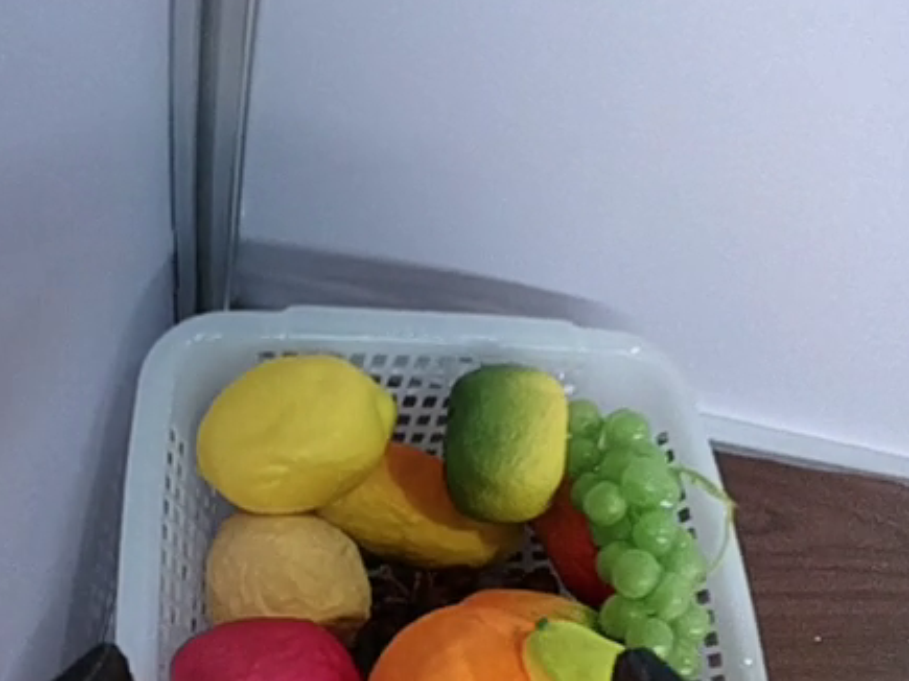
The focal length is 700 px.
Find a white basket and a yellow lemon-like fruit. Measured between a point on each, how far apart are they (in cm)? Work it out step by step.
White basket: pixel (414, 351), depth ≈ 32.3 cm
Yellow lemon-like fruit: pixel (293, 435), depth ≈ 27.3 cm
Gap in the image plane ≈ 6.0 cm
Depth gap = 32.3 − 27.3 = 5.0 cm
Distance = √(gap in the image plane² + depth gap²) = √(6.0² + 5.0²) = 7.8 cm
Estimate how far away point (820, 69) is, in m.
0.250
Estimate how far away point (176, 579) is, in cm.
26.5
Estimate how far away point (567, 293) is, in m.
0.389
